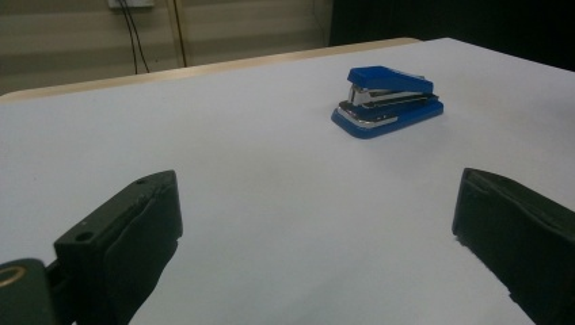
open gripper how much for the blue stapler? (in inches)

2.7 in

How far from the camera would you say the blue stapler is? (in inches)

12.3 in

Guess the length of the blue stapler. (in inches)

4.4 in

